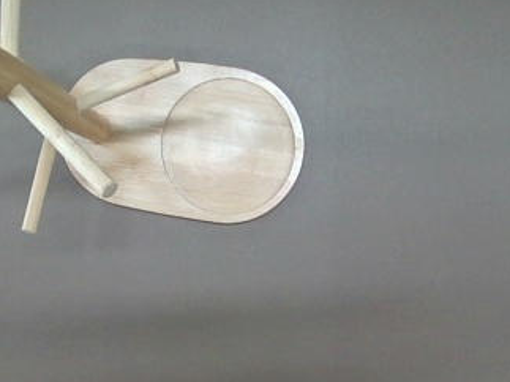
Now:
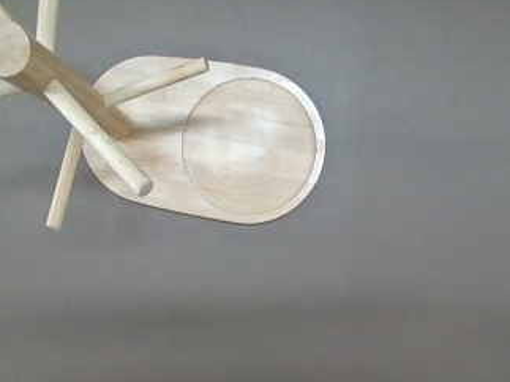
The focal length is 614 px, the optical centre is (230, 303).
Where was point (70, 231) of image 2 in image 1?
[52, 234]
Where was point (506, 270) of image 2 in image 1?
[488, 263]
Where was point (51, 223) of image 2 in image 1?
[26, 227]
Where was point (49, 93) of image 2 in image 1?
[14, 98]
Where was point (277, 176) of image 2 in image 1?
[256, 174]
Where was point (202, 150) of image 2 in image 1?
[182, 151]
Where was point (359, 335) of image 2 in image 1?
[343, 331]
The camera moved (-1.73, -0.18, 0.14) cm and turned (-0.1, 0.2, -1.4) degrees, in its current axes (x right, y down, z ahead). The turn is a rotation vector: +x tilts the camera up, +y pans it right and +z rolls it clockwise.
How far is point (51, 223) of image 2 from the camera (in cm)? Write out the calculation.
In image 1: (26, 227)
Lens distortion: small
Without the rotation = (26, 227) rotated by (0.1, -0.2, 1.4) degrees = (26, 221)
Shift in x = 26 - 51 = -25 px
Pixels from centre = 26 - 230 = -204 px
Depth = (focal length * move right - pixels from centre * move ahead) / shift = (614 * (-1.73) - (-204) * 0.14) / (-25) = (-1062.22 - (-28.56)) / (-25) = -1033.66 / (-25) = 41.3 cm
